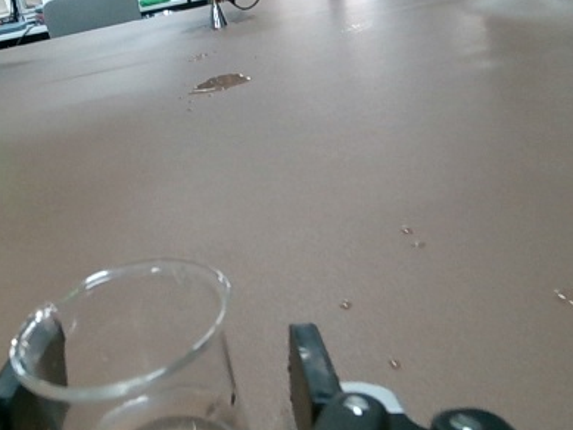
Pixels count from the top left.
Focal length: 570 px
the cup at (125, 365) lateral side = left
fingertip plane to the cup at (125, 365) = 6 millimeters
